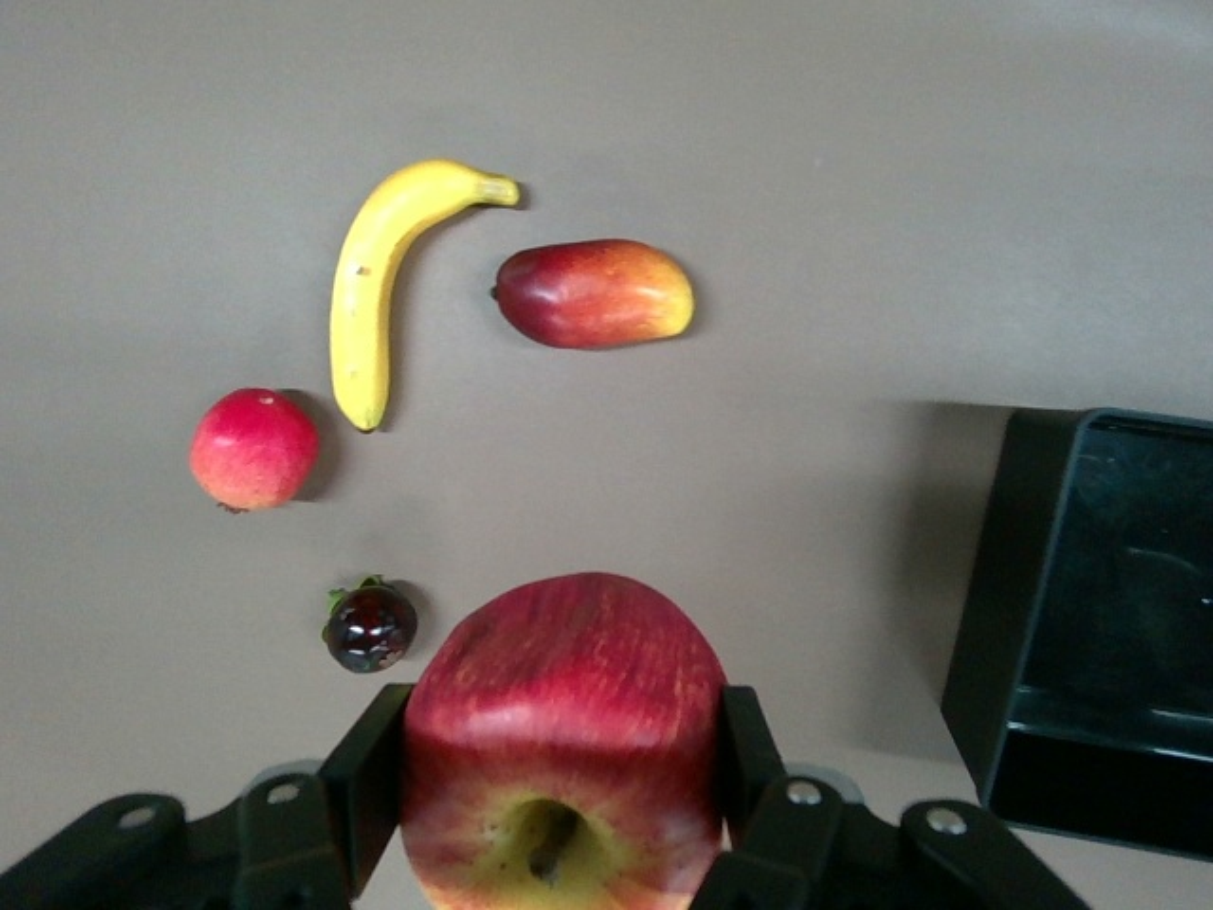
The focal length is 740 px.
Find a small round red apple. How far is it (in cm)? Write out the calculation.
Location: (254, 450)
Edges: (209, 494), (297, 407)
Size in the image = √((297 - 209)² + (494 - 407)²) = 124 px
True size ≈ 7.7 cm
Depth = focal length × true size / size in the image = 740 × 7.7 / 124 = 46.0 cm
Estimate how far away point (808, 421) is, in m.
0.486
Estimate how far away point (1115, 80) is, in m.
0.432
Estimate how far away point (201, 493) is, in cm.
53.8
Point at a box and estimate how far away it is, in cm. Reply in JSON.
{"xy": [1081, 673], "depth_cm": 49.8}
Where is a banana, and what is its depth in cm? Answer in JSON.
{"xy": [423, 194], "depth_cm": 45.4}
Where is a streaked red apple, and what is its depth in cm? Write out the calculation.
Location: (561, 719)
Edges: (404, 741), (715, 741)
Size in the image = 715 - 404 = 311 px
True size ≈ 5.7 cm
Depth = focal length × true size / size in the image = 740 × 5.7 / 311 = 13.6 cm
